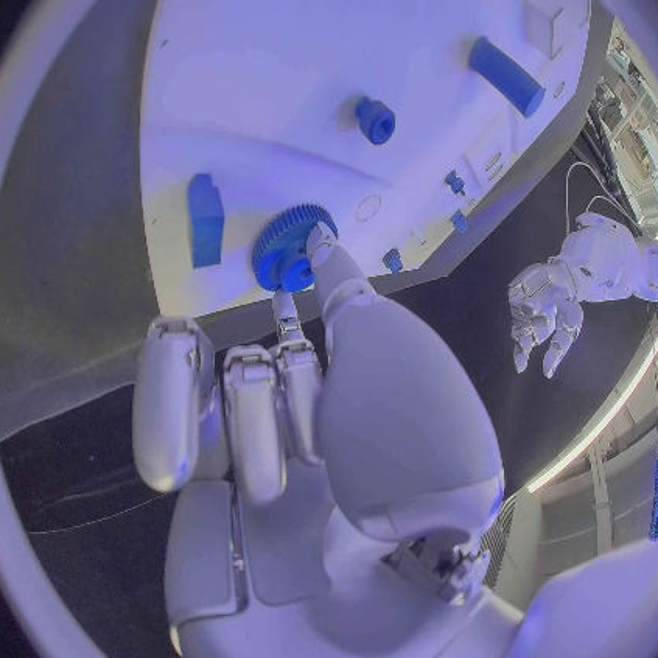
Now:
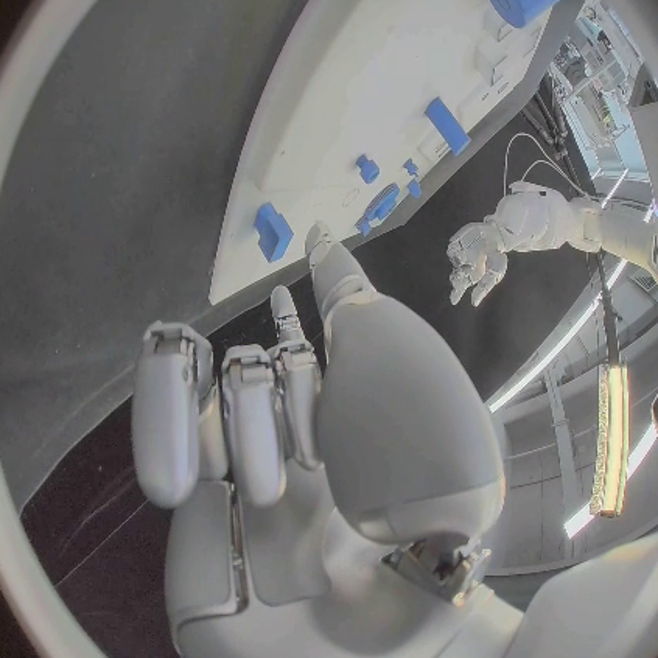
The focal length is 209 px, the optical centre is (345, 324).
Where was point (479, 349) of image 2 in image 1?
[524, 421]
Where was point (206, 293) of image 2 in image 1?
[156, 308]
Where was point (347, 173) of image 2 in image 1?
[342, 129]
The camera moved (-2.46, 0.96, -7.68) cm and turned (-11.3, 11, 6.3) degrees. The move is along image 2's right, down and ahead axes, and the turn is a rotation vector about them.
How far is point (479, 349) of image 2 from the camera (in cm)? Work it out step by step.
Same point in image 1: (524, 421)
Lens distortion: too large to triangulate
Depth ≈ 109.1 cm
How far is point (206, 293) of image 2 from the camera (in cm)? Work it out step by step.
Same point in image 1: (156, 308)
Lens distortion: too large to triangulate
Depth ≈ 15.3 cm
